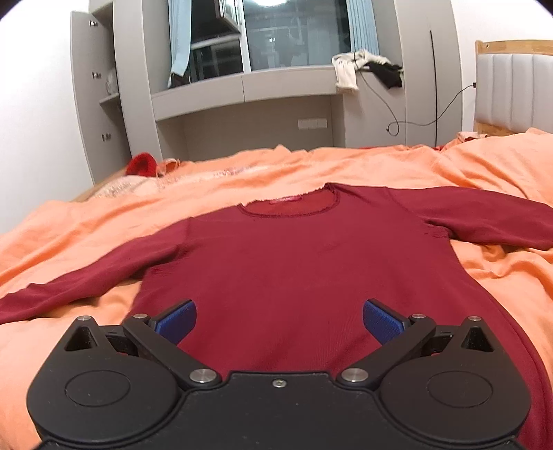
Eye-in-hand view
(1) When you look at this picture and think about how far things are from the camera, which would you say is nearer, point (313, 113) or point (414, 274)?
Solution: point (414, 274)
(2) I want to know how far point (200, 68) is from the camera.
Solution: about 7.1 feet
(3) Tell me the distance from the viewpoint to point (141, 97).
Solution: about 5.3 feet
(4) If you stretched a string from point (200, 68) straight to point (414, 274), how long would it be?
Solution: about 9.3 feet
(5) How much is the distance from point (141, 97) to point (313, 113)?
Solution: about 5.1 feet
